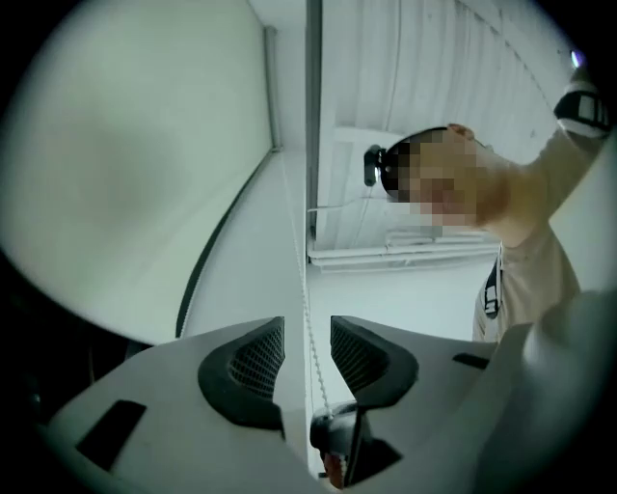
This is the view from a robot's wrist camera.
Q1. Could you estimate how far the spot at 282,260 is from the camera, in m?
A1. Around 0.314 metres

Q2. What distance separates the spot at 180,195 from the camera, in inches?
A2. Around 8.5 inches

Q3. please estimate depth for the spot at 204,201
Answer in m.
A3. Around 0.292 metres

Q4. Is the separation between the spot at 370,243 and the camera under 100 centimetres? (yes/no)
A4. No

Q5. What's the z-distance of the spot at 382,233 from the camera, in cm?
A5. Around 201.8 centimetres

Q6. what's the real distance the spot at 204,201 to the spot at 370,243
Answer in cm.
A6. Around 225.6 centimetres

